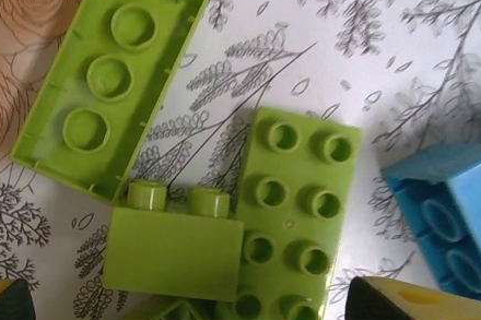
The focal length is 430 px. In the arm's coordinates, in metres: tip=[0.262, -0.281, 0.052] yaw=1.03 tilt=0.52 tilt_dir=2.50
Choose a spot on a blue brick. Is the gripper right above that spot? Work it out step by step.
Blue brick: pixel (459, 196)
Going straight down, the gripper lands at: (187, 291)
Offset right in the image ~ 0.067 m
Offset up in the image ~ 0.020 m
Image right, in the arm's axes = (cos(yaw), sin(yaw)) = (cos(1.03), sin(1.03)) = (0.515, 0.857)
Image up, in the arm's axes = (-sin(yaw), cos(yaw)) = (-0.857, 0.515)
Move = offset right * image right + offset up * image up = 0.067 * (0.515, 0.857) + 0.020 * (-0.857, 0.515) = (0.017, 0.068) m
Target = tip + move = (0.262, -0.281) + (0.017, 0.068) = (0.279, -0.213) m
Distance to move = sqrt(0.017**2 + 0.068**2) = 0.070 m
Lined up (within 0.02 m)? 0.070 >= 0.02, so no
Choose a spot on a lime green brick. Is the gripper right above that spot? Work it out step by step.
Lime green brick: pixel (93, 111)
Going straight down, the gripper lands at: (187, 291)
Offset right in the image ~ -0.024 m
Offset up in the image ~ 0.044 m
Image right, in the arm's axes = (cos(yaw), sin(yaw)) = (cos(1.03), sin(1.03)) = (0.515, 0.857)
Image up, in the arm's axes = (-sin(yaw), cos(yaw)) = (-0.857, 0.515)
Move = offset right * image right + offset up * image up = -0.024 * (0.515, 0.857) + 0.044 * (-0.857, 0.515) = (-0.050, 0.002) m
Target = tip + move = (0.262, -0.281) + (-0.050, 0.002) = (0.212, -0.279) m
Distance to move = sqrt((-0.050)**2 + 0.002**2) = 0.050 m
Lined up (within 0.02 m)? 0.050 >= 0.02, so no
